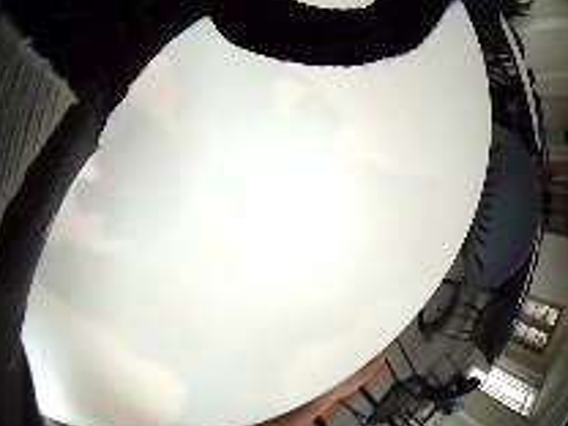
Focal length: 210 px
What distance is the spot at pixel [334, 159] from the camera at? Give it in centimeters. approx. 9.2cm
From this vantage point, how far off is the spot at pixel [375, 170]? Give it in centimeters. approx. 10.3cm
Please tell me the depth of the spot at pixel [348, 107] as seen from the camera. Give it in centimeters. approx. 8.8cm
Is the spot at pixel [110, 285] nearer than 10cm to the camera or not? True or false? true
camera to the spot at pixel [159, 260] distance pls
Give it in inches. approx. 2.8in
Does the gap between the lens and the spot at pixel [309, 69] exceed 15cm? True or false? false
